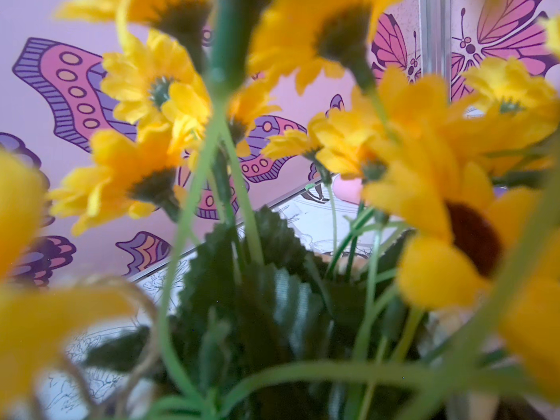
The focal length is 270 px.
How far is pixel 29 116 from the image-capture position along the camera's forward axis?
28.0 centimetres

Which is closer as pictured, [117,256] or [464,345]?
[464,345]

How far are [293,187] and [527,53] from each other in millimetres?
359

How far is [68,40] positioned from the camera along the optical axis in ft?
0.884

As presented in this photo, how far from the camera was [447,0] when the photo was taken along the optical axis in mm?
372

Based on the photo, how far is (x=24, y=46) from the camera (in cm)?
26.1

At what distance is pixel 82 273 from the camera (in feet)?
1.151

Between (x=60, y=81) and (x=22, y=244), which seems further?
(x=60, y=81)

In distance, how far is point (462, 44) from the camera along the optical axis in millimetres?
384

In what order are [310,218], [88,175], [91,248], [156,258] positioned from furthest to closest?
[156,258], [91,248], [310,218], [88,175]

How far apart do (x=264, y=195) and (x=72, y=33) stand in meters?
0.251

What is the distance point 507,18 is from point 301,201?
36.2cm

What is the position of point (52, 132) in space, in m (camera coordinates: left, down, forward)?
(0.220, -0.071, 0.291)

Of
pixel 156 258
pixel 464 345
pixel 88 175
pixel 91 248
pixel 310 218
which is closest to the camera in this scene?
pixel 464 345

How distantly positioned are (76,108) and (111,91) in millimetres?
192

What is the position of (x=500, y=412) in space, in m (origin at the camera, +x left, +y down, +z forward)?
(-0.052, 0.045, 0.059)

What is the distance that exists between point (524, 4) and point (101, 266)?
0.604 meters

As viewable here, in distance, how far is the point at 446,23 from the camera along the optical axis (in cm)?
38.6

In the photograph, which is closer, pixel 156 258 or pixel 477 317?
pixel 477 317

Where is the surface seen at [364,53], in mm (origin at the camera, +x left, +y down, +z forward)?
(-27, -46, 81)

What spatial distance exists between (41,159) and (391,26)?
1.521ft

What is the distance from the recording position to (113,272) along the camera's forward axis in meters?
0.363

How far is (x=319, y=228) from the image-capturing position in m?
0.250
